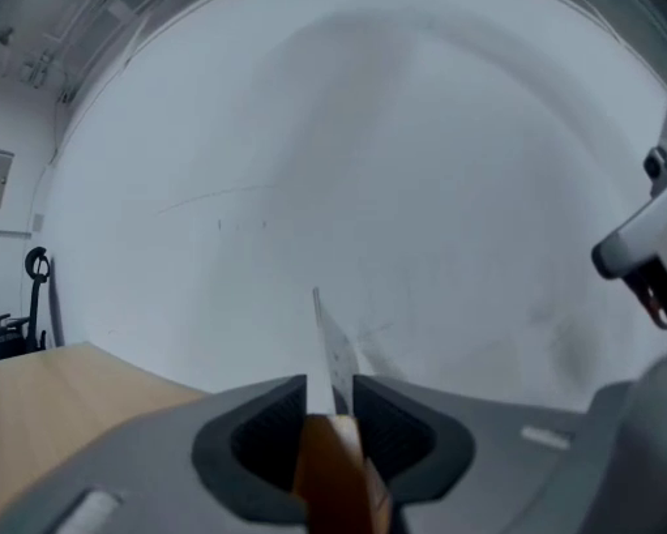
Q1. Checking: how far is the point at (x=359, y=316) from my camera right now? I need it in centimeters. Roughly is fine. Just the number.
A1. 22

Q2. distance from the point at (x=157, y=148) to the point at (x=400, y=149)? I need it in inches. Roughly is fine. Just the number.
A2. 18

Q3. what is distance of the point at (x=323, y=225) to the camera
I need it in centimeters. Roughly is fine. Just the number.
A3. 23

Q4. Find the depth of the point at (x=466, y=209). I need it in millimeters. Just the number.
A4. 207

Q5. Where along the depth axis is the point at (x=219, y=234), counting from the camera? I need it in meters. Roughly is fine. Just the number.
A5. 0.25

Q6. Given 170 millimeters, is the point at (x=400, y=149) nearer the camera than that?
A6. No.

